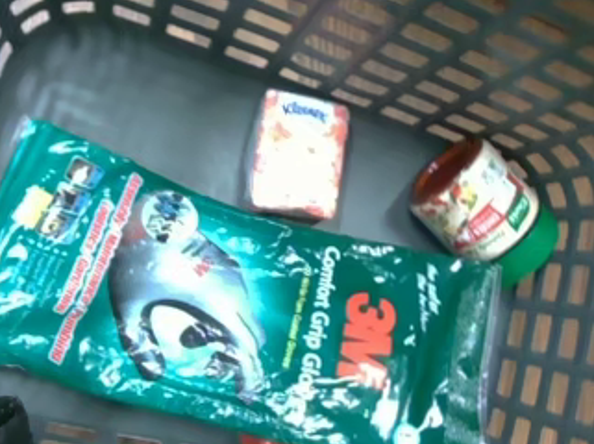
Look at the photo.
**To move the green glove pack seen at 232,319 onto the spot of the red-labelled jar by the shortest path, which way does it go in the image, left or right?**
right

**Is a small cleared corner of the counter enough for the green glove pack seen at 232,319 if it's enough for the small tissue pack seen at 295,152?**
no

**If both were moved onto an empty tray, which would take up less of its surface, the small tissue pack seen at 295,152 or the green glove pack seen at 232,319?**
the small tissue pack

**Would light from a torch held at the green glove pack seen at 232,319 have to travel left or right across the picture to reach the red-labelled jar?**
right

